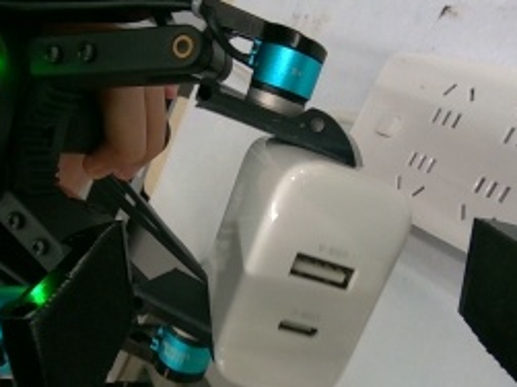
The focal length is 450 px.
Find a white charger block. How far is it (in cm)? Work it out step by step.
Location: (316, 225)
Endpoints: (246, 385), (339, 165)
Size in the image = √((339 - 246)² + (385 - 165)²) = 239 px
Physical size ≈ 3.9 cm
Distance from the camera = focal length × physical size / size in the image = 450 × 3.9 / 239 = 7.3 cm
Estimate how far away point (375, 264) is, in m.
0.069
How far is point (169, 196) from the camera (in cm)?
51.7
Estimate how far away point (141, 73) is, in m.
0.093
